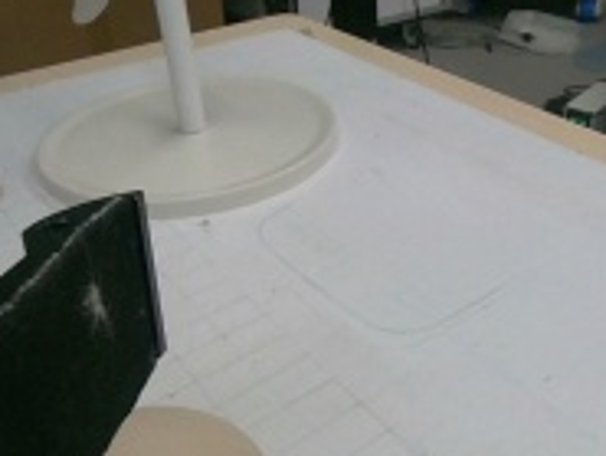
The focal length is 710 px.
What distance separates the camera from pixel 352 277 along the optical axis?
1.279 feet

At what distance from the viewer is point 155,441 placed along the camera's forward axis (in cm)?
24.5

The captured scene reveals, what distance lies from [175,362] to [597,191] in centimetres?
27.9

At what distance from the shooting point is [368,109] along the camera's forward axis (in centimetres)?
57.7

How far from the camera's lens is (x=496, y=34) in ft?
8.72

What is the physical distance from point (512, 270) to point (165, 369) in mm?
185

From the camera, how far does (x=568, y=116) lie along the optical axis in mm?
1686

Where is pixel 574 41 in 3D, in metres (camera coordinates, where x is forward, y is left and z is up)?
(2.505, -1.011, 0.697)

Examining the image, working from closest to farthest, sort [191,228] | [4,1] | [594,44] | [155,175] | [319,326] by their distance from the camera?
1. [319,326]
2. [191,228]
3. [155,175]
4. [4,1]
5. [594,44]

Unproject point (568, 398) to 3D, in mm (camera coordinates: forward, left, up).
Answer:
(301, -116, -75)

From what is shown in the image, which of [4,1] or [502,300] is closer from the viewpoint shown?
[502,300]

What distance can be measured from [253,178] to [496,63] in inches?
83.74

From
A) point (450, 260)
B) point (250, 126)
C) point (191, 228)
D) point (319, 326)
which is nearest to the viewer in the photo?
point (319, 326)

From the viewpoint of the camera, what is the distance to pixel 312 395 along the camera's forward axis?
32.0 cm

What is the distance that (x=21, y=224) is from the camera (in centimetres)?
46.7

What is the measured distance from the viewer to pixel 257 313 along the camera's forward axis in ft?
1.22

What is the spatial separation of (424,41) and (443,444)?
249.7cm

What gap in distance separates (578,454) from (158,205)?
0.28 meters

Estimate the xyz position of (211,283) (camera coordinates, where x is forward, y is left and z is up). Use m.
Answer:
(0.397, 0.047, -0.029)

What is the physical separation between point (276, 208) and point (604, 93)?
153.2cm

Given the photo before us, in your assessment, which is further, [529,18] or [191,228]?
[529,18]

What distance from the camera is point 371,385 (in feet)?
1.05

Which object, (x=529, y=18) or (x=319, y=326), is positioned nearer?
(x=319, y=326)
